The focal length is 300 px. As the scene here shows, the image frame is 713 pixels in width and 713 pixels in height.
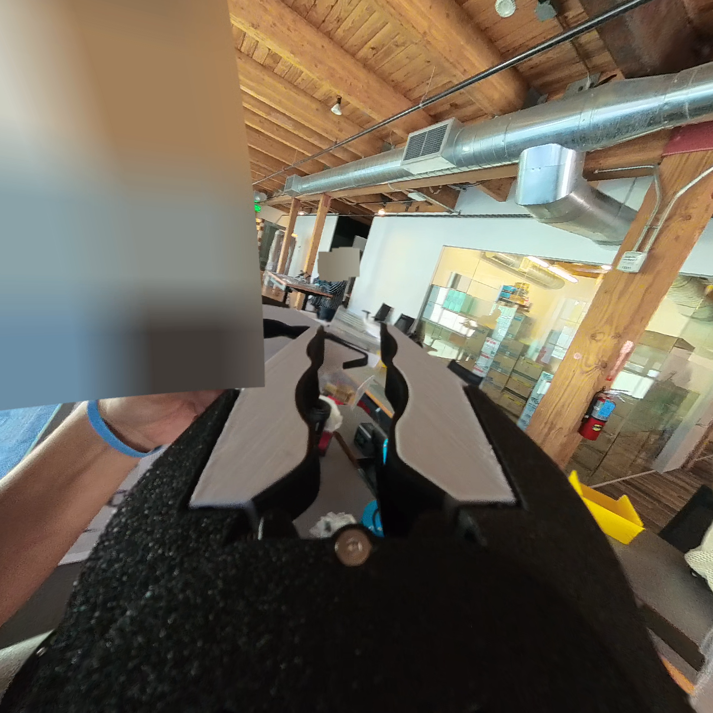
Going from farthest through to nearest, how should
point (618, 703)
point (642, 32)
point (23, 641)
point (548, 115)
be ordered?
point (548, 115)
point (642, 32)
point (23, 641)
point (618, 703)

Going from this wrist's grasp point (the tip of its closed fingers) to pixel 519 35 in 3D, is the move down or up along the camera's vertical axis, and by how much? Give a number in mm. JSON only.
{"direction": "up", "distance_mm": 2363}

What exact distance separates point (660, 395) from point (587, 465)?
45.71 inches

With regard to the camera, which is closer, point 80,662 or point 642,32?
point 80,662

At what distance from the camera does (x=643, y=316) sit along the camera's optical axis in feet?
6.640

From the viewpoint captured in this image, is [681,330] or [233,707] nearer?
[233,707]

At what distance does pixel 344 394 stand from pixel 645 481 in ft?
19.431

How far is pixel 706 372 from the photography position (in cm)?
386.5

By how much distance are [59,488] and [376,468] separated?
23.54 inches

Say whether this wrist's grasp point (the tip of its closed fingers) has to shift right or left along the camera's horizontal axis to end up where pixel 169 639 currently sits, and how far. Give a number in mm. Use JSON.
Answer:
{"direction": "left", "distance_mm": 25}

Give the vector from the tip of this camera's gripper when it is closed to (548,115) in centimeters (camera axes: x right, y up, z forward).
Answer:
(136.0, 169.0, 196.3)

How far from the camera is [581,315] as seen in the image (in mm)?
3672

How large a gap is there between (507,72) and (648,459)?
5140 mm

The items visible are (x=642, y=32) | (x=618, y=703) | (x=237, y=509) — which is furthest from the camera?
(x=642, y=32)

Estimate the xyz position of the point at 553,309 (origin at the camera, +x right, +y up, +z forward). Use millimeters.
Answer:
(2597, 624, 3943)

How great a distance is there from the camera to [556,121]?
2069mm

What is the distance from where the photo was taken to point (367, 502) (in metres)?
0.619

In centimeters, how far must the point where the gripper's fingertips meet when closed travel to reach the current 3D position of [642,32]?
273.1

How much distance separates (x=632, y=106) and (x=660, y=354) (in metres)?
2.390

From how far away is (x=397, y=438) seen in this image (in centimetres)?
7.6

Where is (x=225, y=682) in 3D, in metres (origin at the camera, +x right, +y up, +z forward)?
(-0.017, -0.042, 0.038)

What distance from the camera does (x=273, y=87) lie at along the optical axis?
12.113 ft

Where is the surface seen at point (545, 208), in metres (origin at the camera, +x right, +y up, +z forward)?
(1.542, 1.212, 2.444)

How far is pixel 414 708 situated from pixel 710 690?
619 millimetres

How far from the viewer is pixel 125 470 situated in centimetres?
24.7

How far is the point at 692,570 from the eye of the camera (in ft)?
3.745

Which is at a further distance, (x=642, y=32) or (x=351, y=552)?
(x=642, y=32)
